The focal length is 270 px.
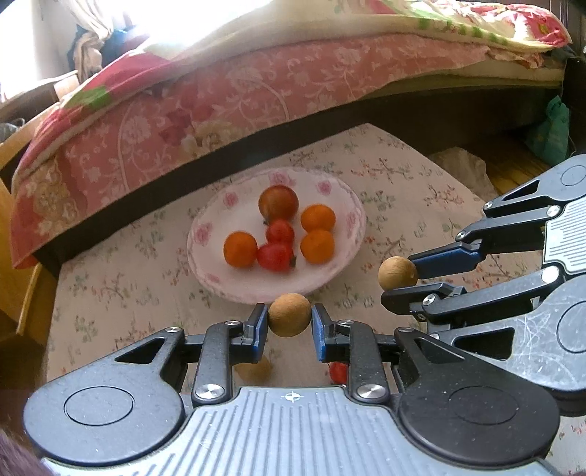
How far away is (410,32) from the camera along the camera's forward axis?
1.129 ft

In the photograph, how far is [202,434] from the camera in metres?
0.042

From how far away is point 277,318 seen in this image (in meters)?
0.147

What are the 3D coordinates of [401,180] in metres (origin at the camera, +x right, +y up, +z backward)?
(0.140, 0.086, -0.326)

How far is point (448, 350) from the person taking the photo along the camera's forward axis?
7.0cm

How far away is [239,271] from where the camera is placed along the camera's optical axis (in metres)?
0.265

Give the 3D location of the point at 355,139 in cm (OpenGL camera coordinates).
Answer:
(9.9, 16.9, -39.7)

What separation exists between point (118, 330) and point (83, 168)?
0.765ft

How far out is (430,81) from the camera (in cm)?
40.6

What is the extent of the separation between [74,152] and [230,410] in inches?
16.20

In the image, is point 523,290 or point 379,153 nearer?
point 523,290

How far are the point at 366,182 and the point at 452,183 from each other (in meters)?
0.117

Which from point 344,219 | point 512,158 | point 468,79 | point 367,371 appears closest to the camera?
point 367,371

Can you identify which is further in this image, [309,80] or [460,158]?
[460,158]

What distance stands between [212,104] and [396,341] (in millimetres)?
352

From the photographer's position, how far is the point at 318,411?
0.164 ft

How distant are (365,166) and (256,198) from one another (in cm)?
15.5

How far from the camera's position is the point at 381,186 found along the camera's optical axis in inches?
12.69

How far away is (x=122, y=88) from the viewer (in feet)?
0.817

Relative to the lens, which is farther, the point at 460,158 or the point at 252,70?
the point at 460,158

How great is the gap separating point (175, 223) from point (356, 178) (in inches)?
9.77

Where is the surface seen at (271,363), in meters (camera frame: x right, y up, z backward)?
(-0.017, -0.095, -0.212)

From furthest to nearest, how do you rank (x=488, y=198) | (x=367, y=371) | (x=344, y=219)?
(x=488, y=198) → (x=344, y=219) → (x=367, y=371)
